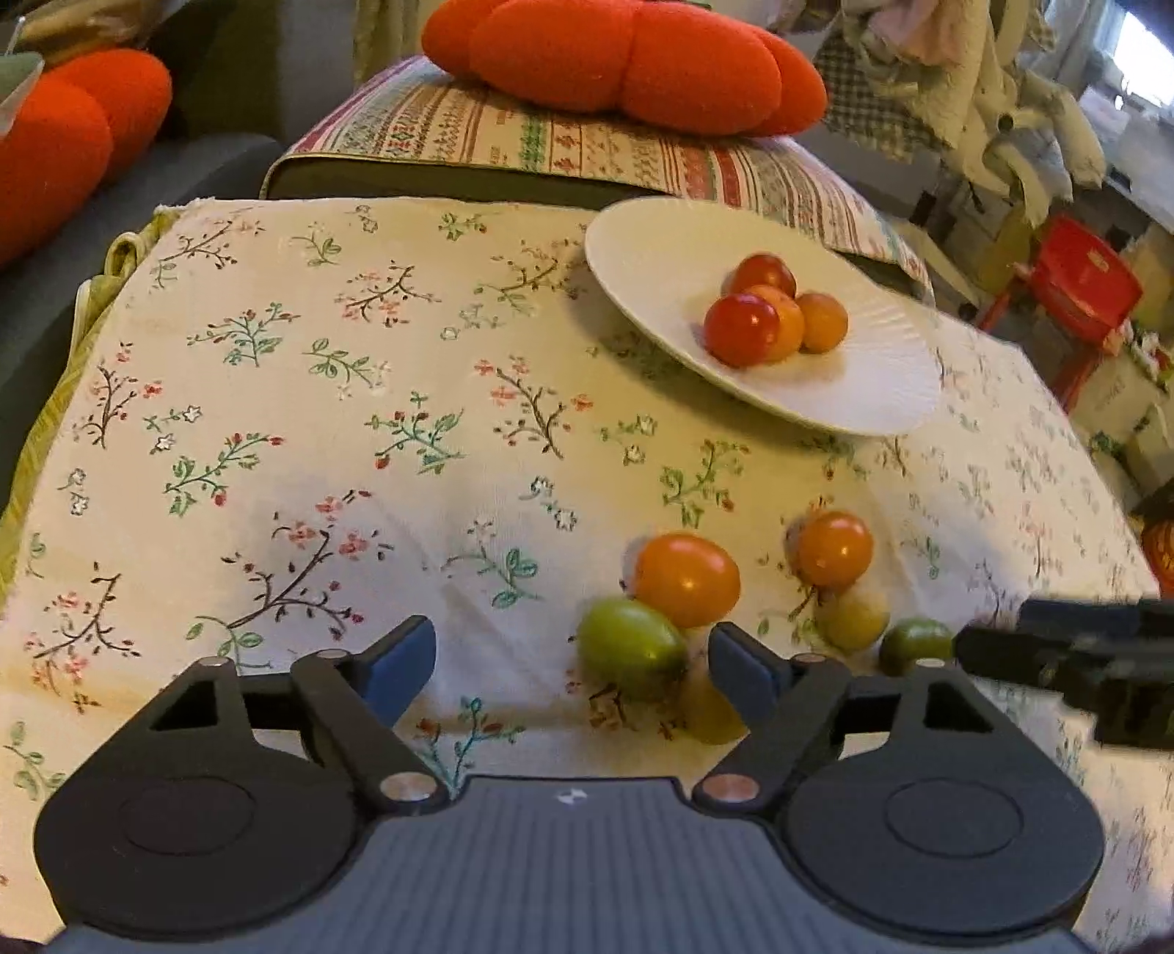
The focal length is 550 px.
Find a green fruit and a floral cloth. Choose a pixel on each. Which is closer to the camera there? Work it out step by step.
Green fruit: at (629, 647), depth ≈ 15.7 cm
Floral cloth: at (336, 419), depth ≈ 20.9 cm
Comparison: 15.7 < 20.9
Closer to the camera: green fruit
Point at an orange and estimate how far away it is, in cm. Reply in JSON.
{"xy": [825, 319], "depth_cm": 27.1}
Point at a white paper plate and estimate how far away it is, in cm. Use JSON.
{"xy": [662, 256], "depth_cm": 29.3}
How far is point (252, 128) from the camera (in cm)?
35.6
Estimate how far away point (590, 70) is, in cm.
29.4
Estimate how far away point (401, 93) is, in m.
0.355
